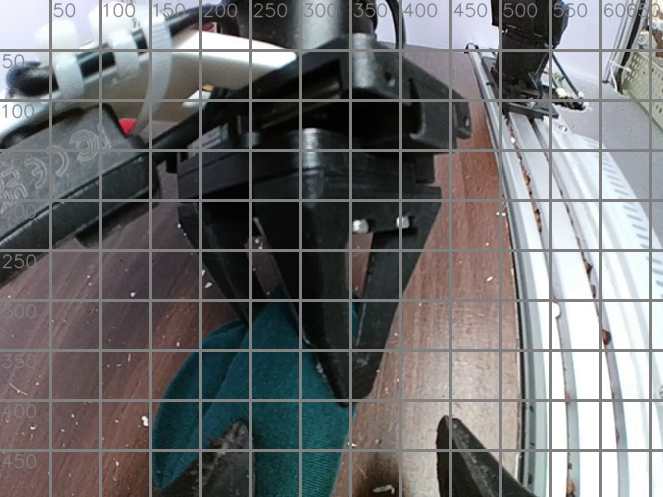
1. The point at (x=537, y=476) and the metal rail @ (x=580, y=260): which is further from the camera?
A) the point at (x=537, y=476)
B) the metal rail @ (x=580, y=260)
B
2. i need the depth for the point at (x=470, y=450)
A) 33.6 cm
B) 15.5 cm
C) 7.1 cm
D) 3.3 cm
C
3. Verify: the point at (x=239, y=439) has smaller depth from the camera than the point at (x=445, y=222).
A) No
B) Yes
B
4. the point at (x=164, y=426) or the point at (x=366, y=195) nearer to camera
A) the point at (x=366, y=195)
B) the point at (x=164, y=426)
A
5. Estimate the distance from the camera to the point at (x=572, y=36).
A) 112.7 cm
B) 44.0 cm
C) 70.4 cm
B
